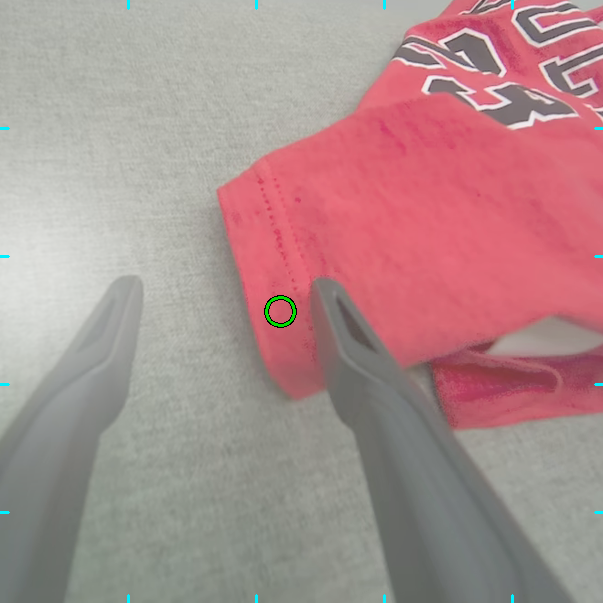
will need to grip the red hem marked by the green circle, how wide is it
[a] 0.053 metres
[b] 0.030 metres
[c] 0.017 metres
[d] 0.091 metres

c

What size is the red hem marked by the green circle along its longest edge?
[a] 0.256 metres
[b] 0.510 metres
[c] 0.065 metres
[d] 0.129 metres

c

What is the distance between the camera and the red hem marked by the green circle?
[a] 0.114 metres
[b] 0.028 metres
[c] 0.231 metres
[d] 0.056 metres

a

